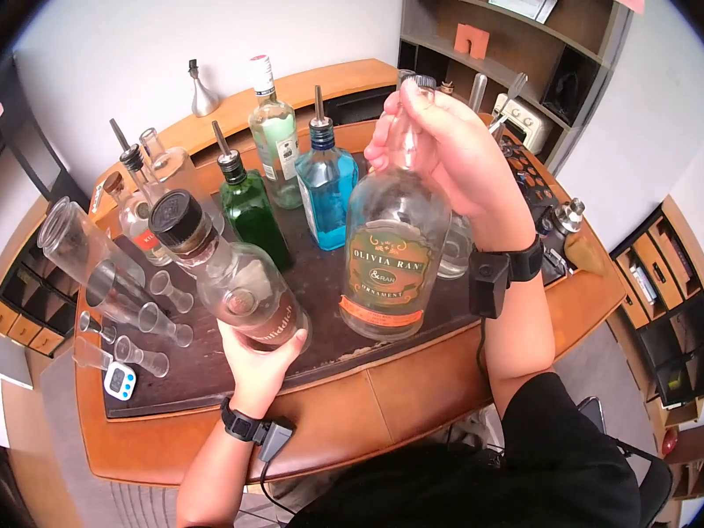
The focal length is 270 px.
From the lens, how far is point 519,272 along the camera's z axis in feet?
0.692

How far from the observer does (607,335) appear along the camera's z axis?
1.011 metres

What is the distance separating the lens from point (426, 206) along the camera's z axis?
0.693ft

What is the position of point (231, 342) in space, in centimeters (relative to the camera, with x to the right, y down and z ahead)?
(-14.0, 9.0, 28.4)

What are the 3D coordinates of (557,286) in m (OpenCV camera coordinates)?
(0.400, 0.040, 0.415)

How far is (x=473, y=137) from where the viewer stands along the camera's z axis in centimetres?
16.0

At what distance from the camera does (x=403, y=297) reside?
0.729 ft

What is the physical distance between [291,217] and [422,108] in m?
0.396

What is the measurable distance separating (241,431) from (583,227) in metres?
0.801

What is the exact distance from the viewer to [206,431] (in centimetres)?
31.3

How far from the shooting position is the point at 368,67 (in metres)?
1.352

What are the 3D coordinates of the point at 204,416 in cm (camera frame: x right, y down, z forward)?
(-23.3, 23.5, 32.8)

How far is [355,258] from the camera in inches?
8.88

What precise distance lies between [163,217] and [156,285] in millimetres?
320

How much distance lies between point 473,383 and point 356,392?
177 millimetres

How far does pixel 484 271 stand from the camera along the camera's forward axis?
7.35 inches
